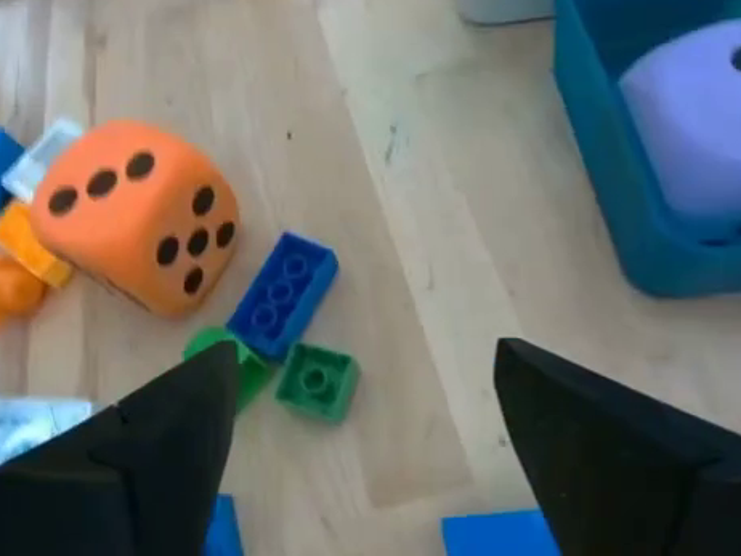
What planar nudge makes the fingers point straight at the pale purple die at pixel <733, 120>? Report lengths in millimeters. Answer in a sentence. The alignment correction needed for the pale purple die at pixel <733, 120> in the end effector's frame is 145 mm to the right and 41 mm up.
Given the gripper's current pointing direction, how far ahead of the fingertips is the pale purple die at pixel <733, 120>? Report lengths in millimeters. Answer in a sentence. The approach depth from the fingertips to the pale purple die at pixel <733, 120> is about 101 mm.
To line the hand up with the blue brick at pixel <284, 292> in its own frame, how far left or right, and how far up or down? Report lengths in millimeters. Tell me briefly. It's 27 mm to the left and 52 mm down.
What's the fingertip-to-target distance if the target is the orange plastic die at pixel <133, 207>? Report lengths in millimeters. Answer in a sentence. The distance from the fingertips to the orange plastic die at pixel <133, 207> is 173 mm.
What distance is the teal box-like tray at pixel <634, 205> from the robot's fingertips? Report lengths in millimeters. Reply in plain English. Distance from the fingertips to the teal box-like tray at pixel <634, 205>: 174 mm.
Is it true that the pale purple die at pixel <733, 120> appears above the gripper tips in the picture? Yes.
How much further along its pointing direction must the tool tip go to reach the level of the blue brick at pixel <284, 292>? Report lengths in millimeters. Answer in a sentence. Moving straight along its axis, the tool tip reaches the level of the blue brick at pixel <284, 292> after 158 mm.
